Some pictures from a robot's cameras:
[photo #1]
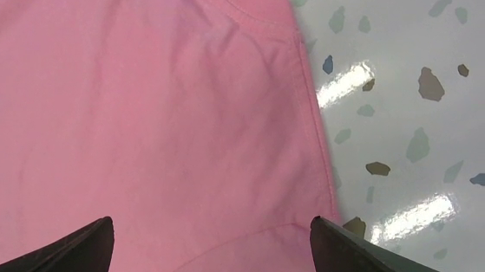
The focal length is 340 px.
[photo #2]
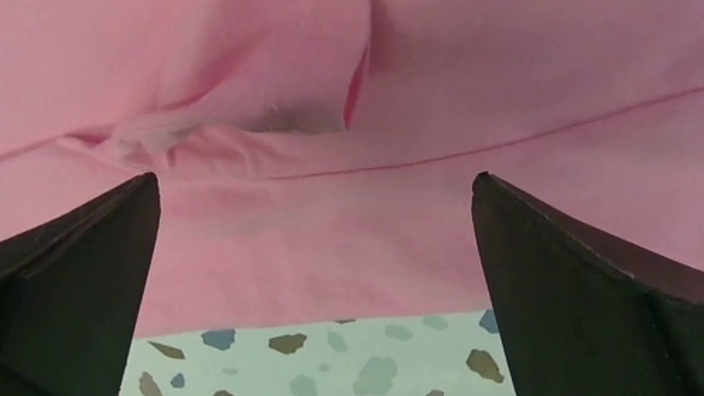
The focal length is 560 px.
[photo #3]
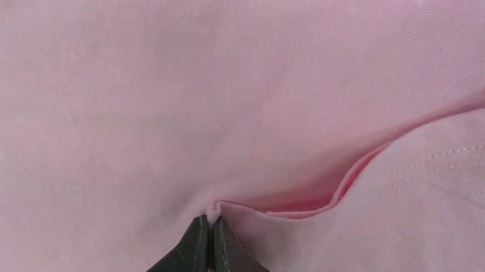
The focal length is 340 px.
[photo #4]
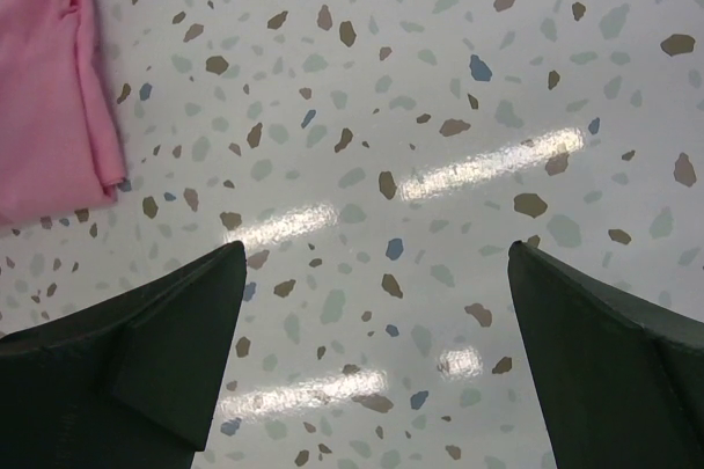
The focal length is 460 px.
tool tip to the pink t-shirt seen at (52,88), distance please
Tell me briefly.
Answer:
Estimated at 40.2cm.
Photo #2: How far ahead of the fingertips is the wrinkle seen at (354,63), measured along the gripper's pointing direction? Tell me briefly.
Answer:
Estimated 4.7cm.
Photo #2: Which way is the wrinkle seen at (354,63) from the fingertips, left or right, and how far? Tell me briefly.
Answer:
That's 1.2cm to the right.
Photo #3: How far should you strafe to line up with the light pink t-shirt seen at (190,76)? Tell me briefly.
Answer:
It comes to 0.8cm to the left.
